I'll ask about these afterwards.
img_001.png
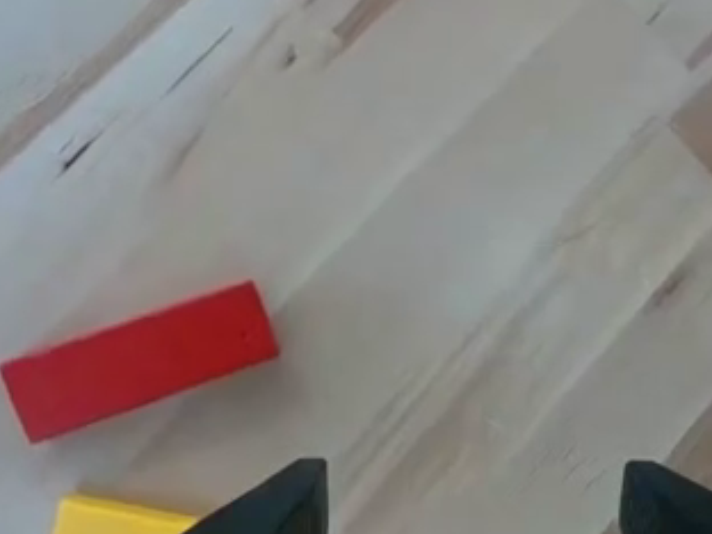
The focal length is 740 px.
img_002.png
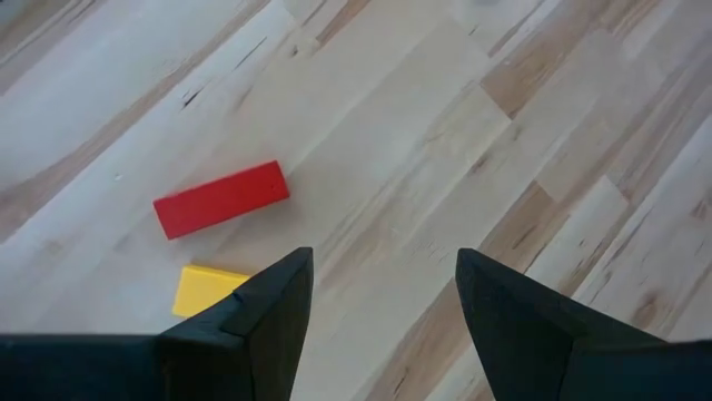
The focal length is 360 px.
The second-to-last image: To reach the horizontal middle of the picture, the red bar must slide right.
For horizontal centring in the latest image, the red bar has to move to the right.
